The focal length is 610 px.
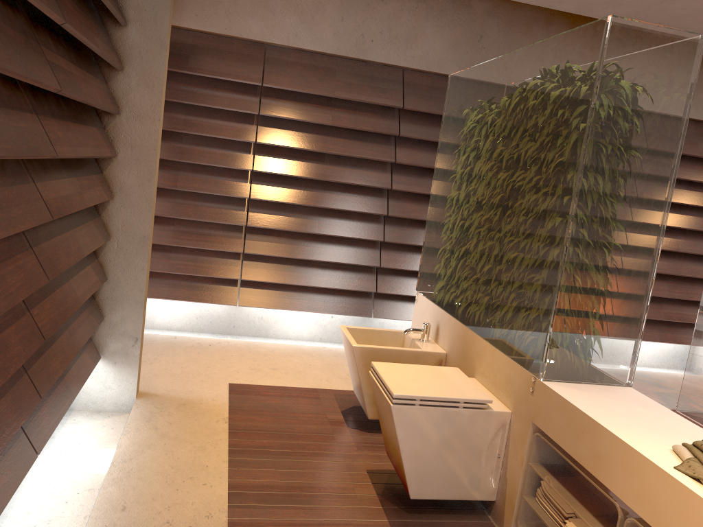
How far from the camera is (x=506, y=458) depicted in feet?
7.38

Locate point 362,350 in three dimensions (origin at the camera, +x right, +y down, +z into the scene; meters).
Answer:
(0.05, 0.41, 2.84)

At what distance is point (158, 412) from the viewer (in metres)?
2.84

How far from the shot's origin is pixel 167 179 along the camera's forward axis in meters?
4.06

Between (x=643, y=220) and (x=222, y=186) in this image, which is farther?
(x=222, y=186)

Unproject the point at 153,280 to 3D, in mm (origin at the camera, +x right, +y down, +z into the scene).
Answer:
(-1360, 116, 4181)

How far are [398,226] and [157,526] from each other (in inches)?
113

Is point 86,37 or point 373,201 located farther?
point 373,201

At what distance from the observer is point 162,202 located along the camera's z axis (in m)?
4.09

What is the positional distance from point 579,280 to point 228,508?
1441mm

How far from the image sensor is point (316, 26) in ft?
13.5

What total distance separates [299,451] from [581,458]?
1.25m

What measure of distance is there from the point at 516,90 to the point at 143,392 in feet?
7.38

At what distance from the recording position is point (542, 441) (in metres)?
2.10

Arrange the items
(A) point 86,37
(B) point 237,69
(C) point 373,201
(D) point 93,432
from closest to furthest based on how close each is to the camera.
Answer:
(A) point 86,37 → (D) point 93,432 → (B) point 237,69 → (C) point 373,201

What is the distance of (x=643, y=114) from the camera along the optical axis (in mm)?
1974

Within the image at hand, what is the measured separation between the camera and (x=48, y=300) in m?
2.03

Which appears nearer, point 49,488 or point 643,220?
point 643,220

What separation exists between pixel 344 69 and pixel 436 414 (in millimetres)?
2815

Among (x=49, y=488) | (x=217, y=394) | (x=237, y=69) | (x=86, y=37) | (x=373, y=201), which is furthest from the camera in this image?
(x=373, y=201)

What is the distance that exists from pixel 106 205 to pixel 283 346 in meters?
1.72

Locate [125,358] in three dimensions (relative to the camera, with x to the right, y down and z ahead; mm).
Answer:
(-1078, 455, 2911)

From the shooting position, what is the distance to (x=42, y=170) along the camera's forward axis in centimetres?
192
